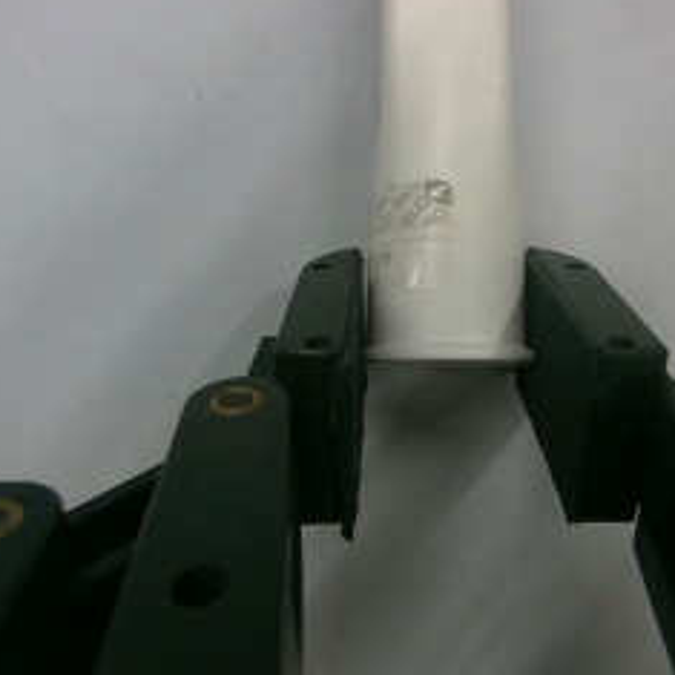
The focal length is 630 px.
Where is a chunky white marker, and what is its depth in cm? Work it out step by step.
Location: (443, 170)
Endpoints: (374, 177), (515, 173)
Apparent size = √((515 - 374)² + (177 - 173)²) = 141 px
Real size ≈ 1.9 cm
Distance = focal length · real size / apparent size = 630 · 1.9 / 141 = 8.5 cm
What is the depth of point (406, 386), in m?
0.111
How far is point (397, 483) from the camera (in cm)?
10.9
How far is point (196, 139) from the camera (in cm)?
11.2
